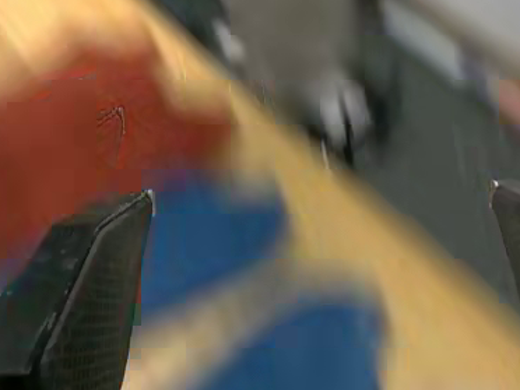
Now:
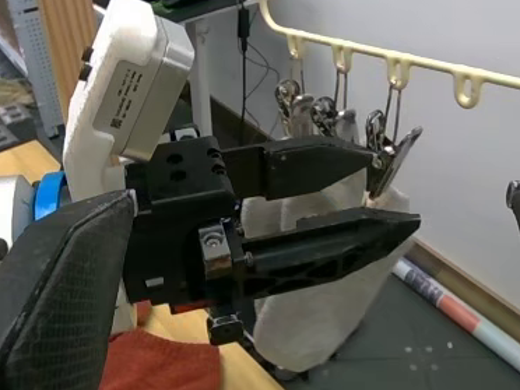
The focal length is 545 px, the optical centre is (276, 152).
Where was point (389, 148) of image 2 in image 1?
moved
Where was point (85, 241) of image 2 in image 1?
on the gripper
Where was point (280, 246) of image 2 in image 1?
moved
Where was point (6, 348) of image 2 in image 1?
on the gripper
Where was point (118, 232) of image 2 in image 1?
on the gripper
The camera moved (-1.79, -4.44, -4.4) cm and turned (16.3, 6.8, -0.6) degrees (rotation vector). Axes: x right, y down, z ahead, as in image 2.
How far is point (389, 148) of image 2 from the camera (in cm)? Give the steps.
Match in image 1: it moved, so can't triangulate
Depth ≈ 23.2 cm
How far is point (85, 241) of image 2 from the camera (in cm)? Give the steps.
Match in image 1: it moves with the camera, so can't triangulate
Depth ≈ 8.0 cm
